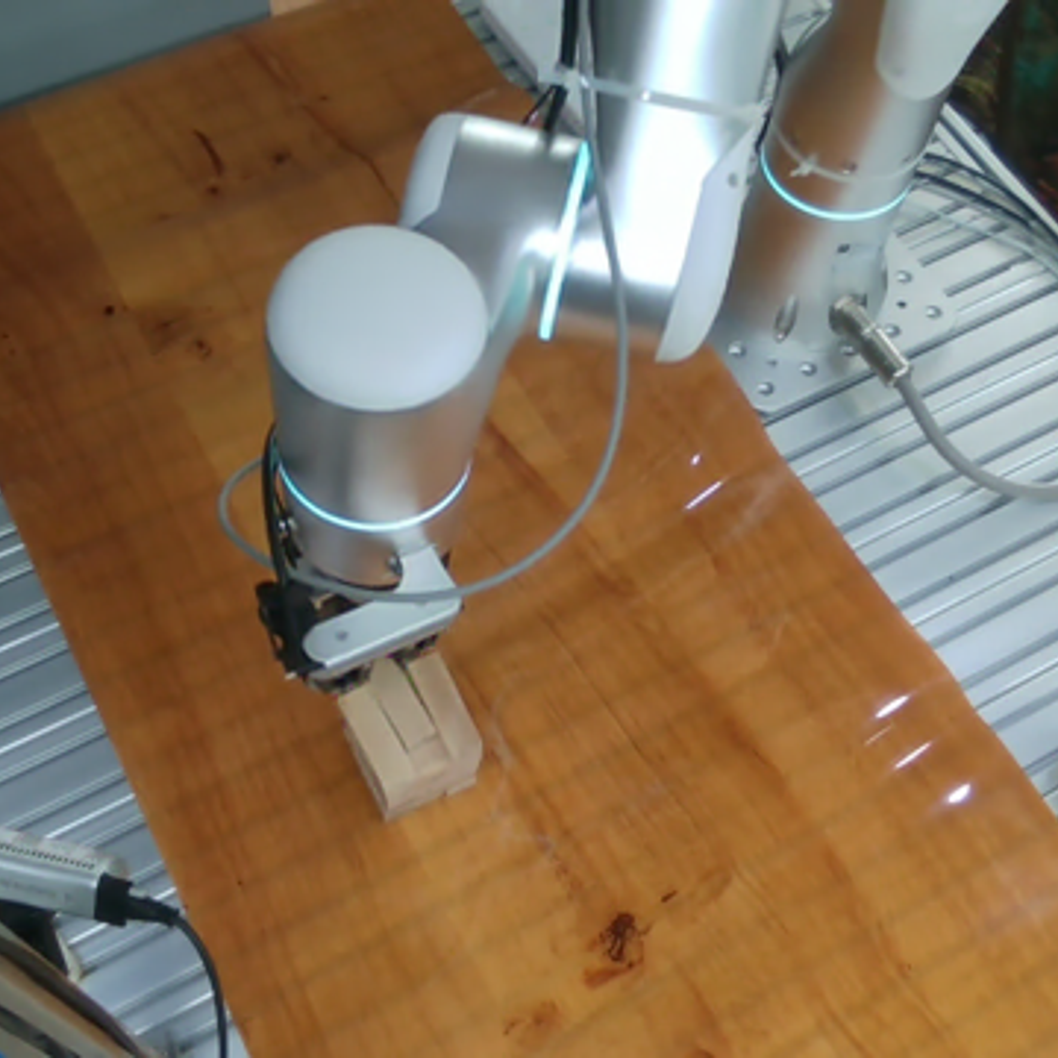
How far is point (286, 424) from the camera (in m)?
0.612
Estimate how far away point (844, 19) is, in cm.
94.1
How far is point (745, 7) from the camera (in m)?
0.602
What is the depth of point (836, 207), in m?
1.070
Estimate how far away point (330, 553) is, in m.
0.698
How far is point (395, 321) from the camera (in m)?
0.535
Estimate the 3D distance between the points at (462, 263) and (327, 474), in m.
0.126
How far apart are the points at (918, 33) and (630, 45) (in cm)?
37.5
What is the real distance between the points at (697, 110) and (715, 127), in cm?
1.2
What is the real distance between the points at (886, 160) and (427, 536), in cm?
54.9
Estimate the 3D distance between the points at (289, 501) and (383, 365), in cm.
17.1
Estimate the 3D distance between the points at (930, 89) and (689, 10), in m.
0.439
